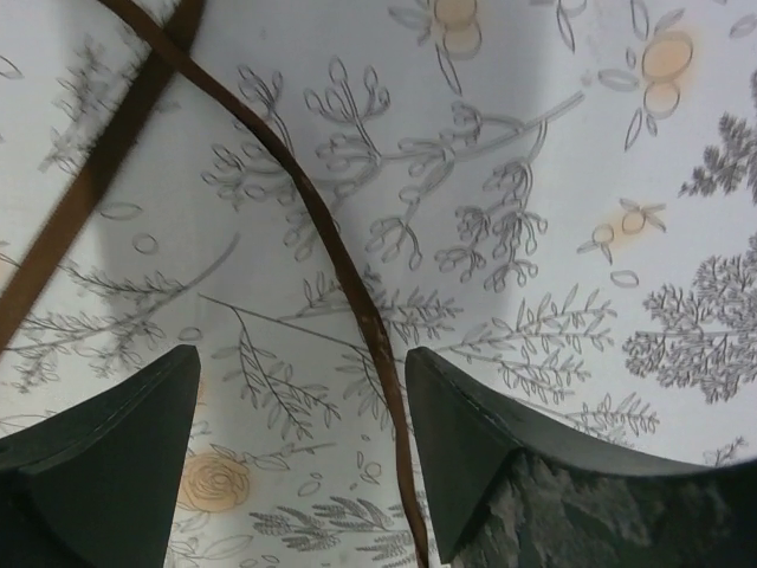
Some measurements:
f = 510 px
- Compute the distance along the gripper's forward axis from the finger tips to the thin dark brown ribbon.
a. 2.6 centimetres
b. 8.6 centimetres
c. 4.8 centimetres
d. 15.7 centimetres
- c. 4.8 centimetres
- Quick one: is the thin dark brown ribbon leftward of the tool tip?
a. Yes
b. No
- a. Yes
